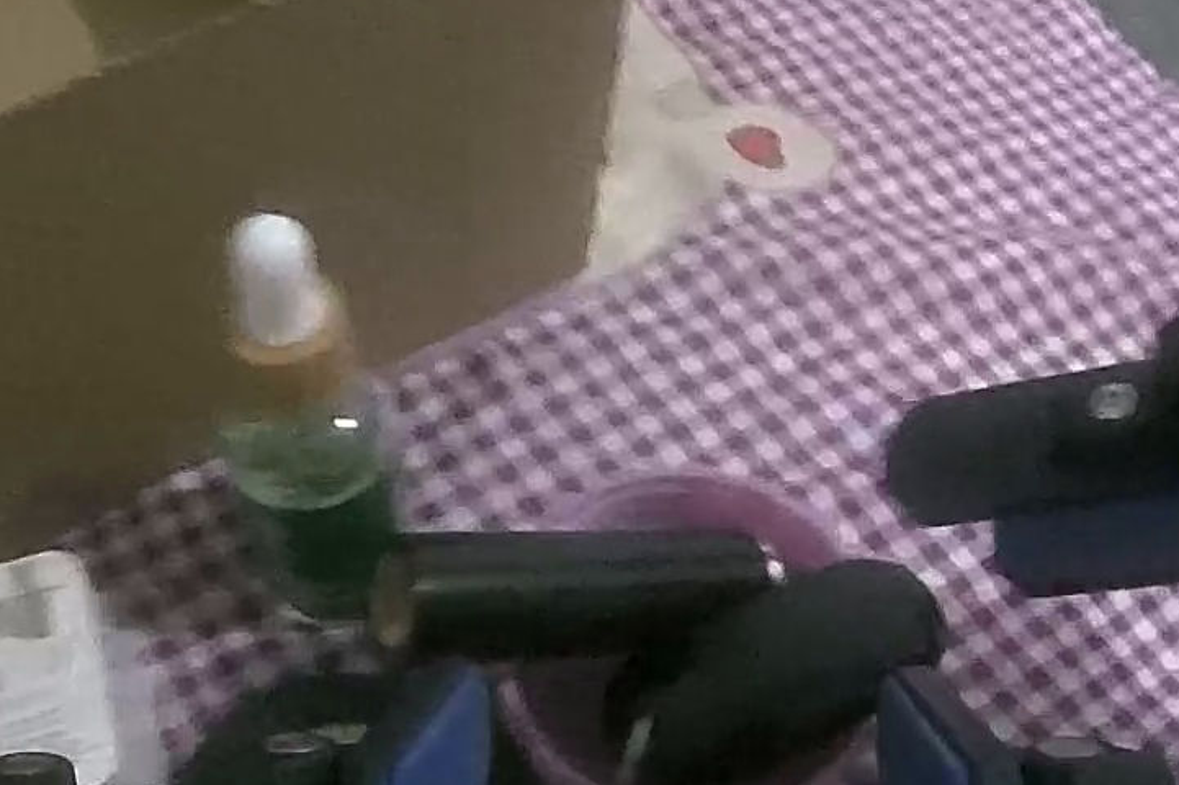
If I tell you to grab whichever is farther left in the image, which do you take, the purple cup located at (684,767) or the green dropper bottle located at (300,453)?
A. the purple cup B. the green dropper bottle
B
Which half of the photo could be discarded by mistake without losing the green dropper bottle located at (300,453), right or left?
A. left B. right
B
